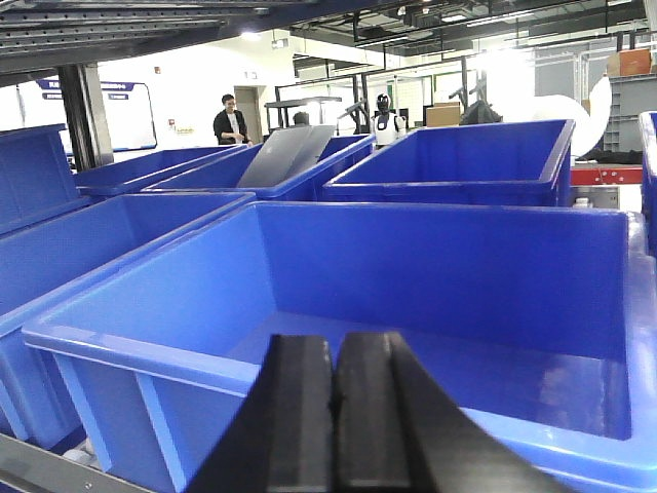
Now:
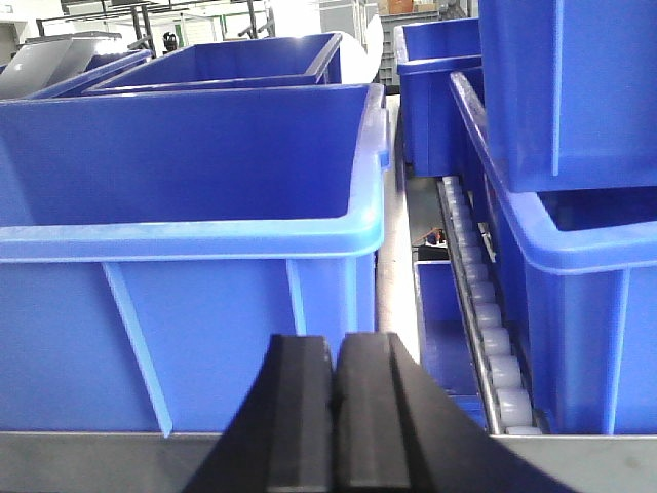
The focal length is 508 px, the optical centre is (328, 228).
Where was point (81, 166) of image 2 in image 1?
[319, 262]
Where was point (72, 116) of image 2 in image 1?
[318, 219]
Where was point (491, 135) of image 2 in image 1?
out of view
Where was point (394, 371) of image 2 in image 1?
on the gripper
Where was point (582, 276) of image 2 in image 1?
out of view
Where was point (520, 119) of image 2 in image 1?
out of view
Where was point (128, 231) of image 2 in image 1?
hidden
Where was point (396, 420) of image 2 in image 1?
on the gripper
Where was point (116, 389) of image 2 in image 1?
out of view
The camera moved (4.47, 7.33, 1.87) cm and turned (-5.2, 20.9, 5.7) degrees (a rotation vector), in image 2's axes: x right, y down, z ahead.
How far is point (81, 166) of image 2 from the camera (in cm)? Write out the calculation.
In image 1: (319, 262)
Lens distortion: small
With the camera's turn undone = (319, 262) rotated by (5.2, -20.9, -5.7) degrees = (125, 227)
Shift in y = 227 − 166 = 61 px
Pixels from centre = 227 − 228 = -1 px
Depth = (focal length × move down − pixels from centre × move ahead) ÷ shift = (508 × 7.33 − (-1) × 1.87) ÷ 61 = (3723.64 − (-1.87)) ÷ 61 = 3725.51 ÷ 61 = 61.1 cm
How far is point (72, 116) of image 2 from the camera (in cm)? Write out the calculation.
In image 1: (318, 219)
Lens distortion: small
With the camera's turn undone = (318, 219) rotated by (5.2, -20.9, -5.7) degrees = (119, 181)
Shift in y = 181 − 116 = 65 px
Pixels from centre = 181 − 228 = -47 px
Depth = (focal length × move down − pixels from centre × move ahead) ÷ shift = (508 × 7.33 − (-47) × 1.87) ÷ 65 = (3723.64 − (-87.89)) ÷ 65 = 3811.53 ÷ 65 = 58.6 cm
